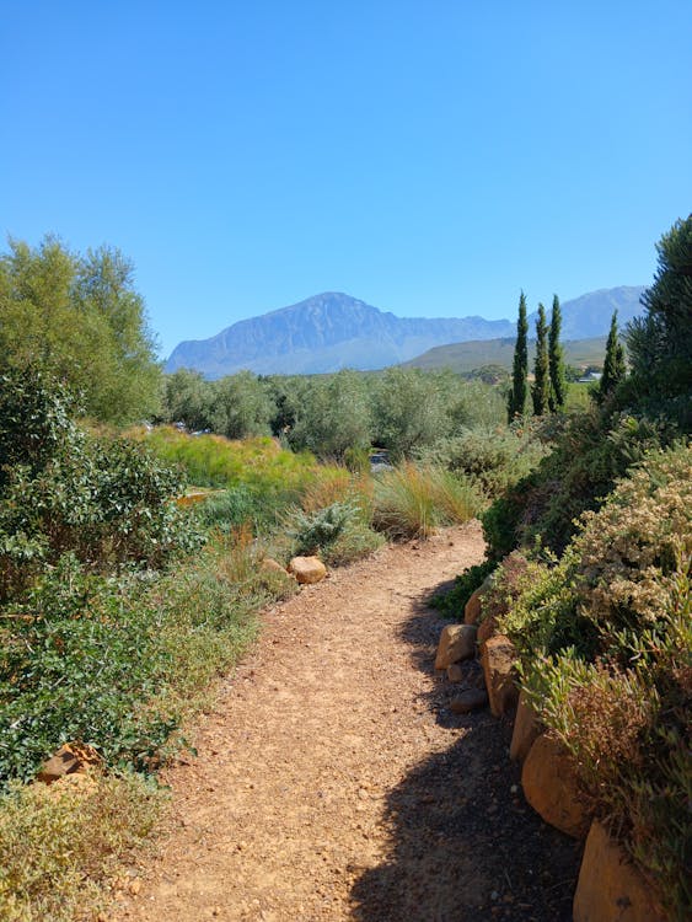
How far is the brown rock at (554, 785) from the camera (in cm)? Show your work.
Edge pixels: (540, 735), (576, 837)
Actual size ≈ 41.2 cm
Size in the image = √((576 − 540)² + (837 − 735)²) = 108 px
Focal length ≈ 620 px
Depth = focal length × actual size ÷ size in the image = 620 × 41.2 ÷ 108 = 236.5 cm
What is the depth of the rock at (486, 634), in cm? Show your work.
Edge pixels: (493, 618), (479, 650)
Actual size ≈ 22.3 cm
Size in the image = √((493 − 479)² + (650 − 618)²) = 35 px
Depth = focal length × actual size ÷ size in the image = 620 × 22.3 ÷ 35 = 395.0 cm
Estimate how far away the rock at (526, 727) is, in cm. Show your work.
Edge pixels: (524, 692), (513, 761)
Actual size ≈ 31.4 cm
Size in the image = √((524 − 513)² + (761 − 692)²) = 70 px
Depth = focal length × actual size ÷ size in the image = 620 × 31.4 ÷ 70 = 278.1 cm
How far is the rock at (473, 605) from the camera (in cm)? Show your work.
Edge pixels: (476, 590), (471, 625)
Actual size ≈ 26.5 cm
Size in the image = √((476 − 471)² + (625 − 590)²) = 35 px
Depth = focal length × actual size ÷ size in the image = 620 × 26.5 ÷ 35 = 469.4 cm
